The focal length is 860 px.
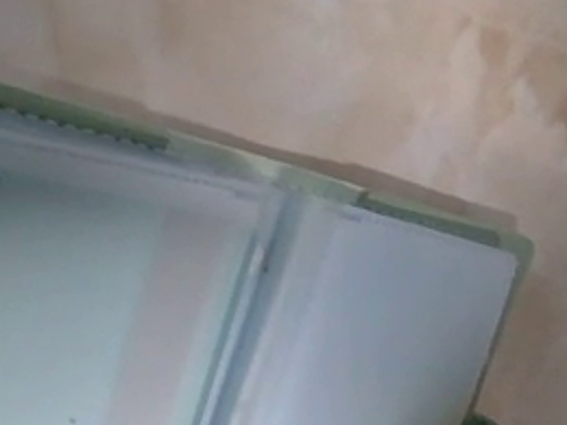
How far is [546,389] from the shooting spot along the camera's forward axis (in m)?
0.23

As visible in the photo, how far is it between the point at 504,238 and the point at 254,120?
3.19 inches

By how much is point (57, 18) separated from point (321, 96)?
0.05 meters

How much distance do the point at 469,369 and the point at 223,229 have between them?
80 mm

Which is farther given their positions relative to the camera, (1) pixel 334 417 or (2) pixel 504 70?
(2) pixel 504 70

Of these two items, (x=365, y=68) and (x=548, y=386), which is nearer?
(x=365, y=68)

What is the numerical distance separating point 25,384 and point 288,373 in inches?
2.01

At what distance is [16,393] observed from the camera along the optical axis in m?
0.11

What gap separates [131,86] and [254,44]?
0.02 metres

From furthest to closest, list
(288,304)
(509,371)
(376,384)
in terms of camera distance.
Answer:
(509,371)
(376,384)
(288,304)

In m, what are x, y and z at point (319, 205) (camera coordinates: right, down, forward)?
(0.005, -0.001, 0.145)

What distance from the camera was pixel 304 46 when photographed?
0.474ft

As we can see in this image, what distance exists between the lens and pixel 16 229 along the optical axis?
0.11 meters

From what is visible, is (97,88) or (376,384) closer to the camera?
(97,88)

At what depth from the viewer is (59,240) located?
0.11 metres

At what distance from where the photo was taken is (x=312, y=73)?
14.7 cm

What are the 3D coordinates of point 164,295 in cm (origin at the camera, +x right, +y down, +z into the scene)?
(-1.8, 1.2, 12.6)

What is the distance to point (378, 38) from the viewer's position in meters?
0.16

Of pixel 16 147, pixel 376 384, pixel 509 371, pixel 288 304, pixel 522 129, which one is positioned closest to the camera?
pixel 16 147

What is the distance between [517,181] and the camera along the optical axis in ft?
0.65

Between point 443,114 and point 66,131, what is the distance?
8.5cm

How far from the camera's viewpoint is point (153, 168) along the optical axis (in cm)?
12.0

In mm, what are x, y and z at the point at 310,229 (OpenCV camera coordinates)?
(4, 3, 144)
